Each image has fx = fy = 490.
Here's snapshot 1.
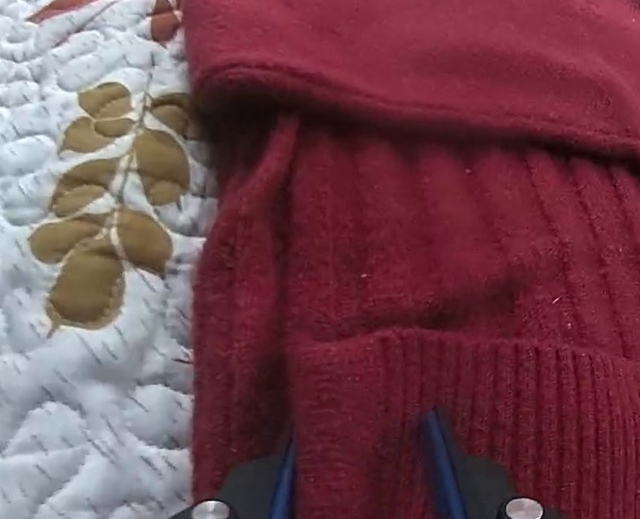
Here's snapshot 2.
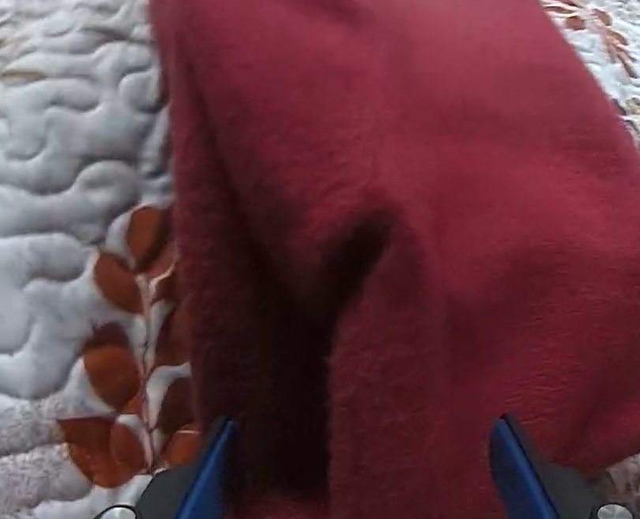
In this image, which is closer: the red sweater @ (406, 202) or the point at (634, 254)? The red sweater @ (406, 202).
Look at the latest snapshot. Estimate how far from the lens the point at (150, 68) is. 184 millimetres.
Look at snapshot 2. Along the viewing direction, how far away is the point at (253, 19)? 136 millimetres.
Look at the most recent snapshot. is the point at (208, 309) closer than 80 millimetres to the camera No.
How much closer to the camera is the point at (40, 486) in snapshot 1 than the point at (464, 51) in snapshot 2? 111 millimetres.
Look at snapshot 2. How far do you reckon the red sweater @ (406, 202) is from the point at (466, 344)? 57 millimetres.
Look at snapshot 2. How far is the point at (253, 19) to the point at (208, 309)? 88 millimetres.
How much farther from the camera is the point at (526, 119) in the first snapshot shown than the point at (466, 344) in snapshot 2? 27 millimetres.
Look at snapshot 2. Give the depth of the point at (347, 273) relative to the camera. 112 millimetres.
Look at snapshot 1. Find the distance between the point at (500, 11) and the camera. 212 millimetres.
